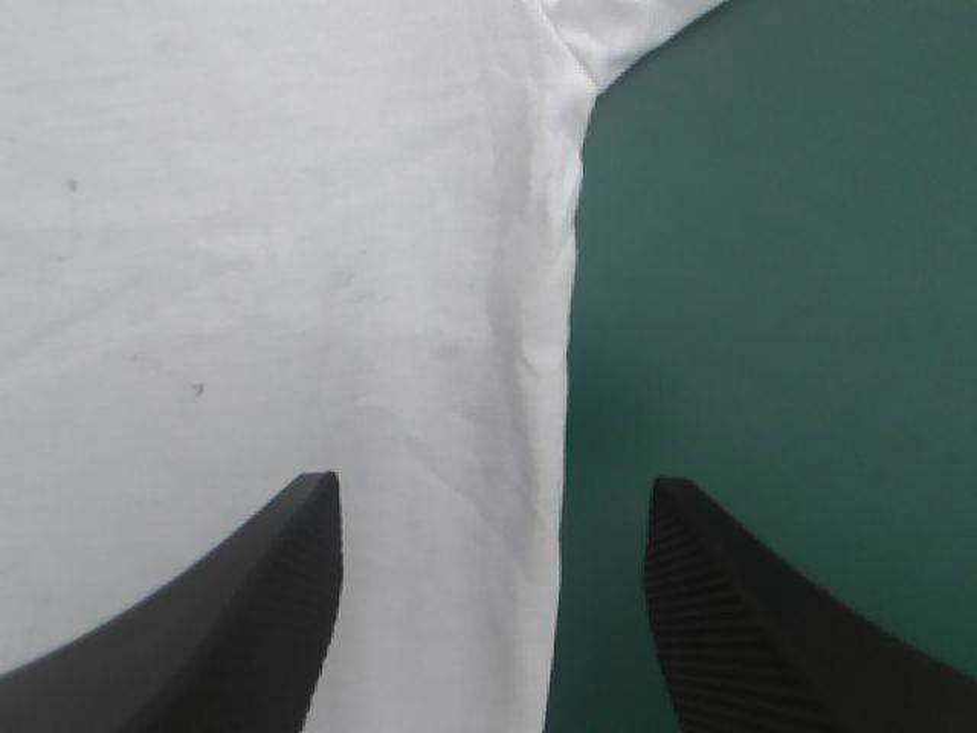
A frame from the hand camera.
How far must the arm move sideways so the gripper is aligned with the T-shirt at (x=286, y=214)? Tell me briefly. Looks like 4.8cm to the left.
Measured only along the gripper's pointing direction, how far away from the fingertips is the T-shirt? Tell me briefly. Approx. 7.0cm.
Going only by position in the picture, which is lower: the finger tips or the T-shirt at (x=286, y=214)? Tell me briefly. The finger tips are lower in the picture.
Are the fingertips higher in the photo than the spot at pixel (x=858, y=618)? Yes.
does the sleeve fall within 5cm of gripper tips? No
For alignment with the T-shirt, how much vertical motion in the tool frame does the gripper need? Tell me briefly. About 3.7cm up.
